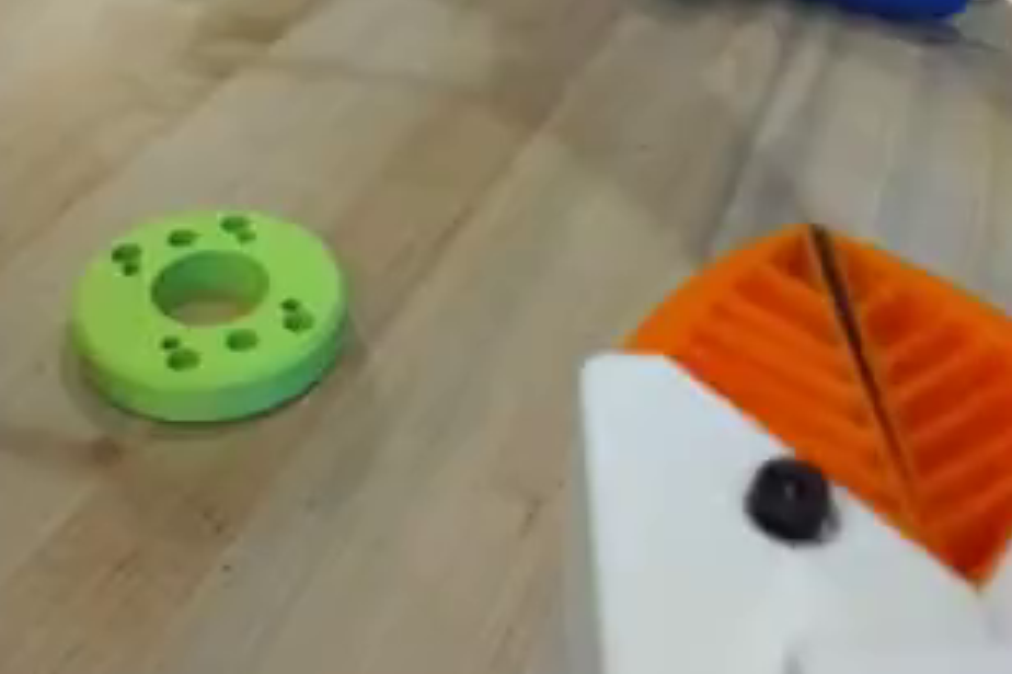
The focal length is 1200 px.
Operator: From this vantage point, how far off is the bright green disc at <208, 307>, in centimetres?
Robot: About 40.9 centimetres
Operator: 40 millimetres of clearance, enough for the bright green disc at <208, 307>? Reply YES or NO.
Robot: NO
